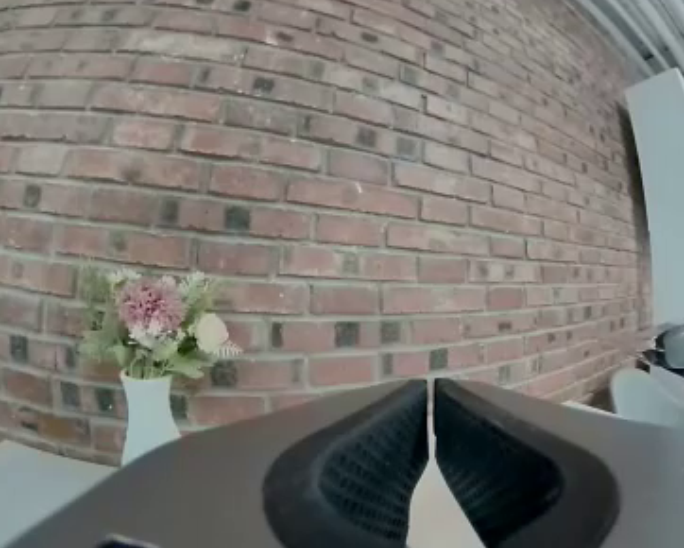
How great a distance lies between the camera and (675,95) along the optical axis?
49.9 centimetres

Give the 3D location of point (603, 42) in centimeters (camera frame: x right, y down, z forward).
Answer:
(132.5, -126.2, 80.4)

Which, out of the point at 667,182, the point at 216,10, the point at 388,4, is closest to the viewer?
the point at 216,10

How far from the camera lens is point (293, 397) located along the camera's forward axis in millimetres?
479

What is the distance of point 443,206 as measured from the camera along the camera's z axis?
54.7cm

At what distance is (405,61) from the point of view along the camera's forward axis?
0.529 meters

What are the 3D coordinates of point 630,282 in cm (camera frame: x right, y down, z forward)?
(109.1, 6.8, 74.8)

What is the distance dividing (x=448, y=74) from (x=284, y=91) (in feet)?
1.304

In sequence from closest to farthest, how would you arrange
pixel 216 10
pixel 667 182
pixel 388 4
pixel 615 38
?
pixel 216 10, pixel 388 4, pixel 667 182, pixel 615 38

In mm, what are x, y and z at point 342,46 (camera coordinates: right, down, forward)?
(-25, -467, 496)

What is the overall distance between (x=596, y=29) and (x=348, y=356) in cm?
197.6

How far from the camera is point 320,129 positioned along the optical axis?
1.608 feet

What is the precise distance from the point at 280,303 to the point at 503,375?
51.4cm

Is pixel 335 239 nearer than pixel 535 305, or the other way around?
pixel 335 239

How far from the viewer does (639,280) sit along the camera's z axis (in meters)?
0.773

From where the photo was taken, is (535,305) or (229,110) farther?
(535,305)

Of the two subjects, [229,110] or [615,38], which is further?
[615,38]

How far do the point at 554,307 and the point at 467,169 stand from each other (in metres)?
0.451

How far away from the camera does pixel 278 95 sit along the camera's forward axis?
0.472m

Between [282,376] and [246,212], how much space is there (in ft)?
0.883

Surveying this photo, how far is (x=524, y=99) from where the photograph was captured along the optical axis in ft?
2.029

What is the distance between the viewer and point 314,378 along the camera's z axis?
487mm

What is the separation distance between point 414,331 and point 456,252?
0.185 m
